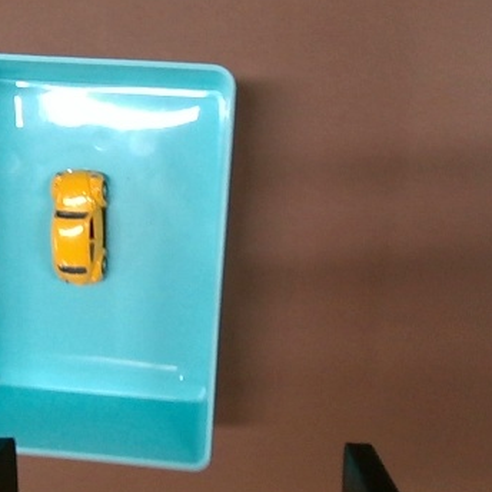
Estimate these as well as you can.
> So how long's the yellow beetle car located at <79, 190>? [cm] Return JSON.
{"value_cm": 10.1}
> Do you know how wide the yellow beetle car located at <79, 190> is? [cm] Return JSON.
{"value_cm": 4.5}
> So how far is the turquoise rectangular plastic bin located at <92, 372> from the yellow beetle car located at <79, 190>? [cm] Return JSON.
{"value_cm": 18.8}
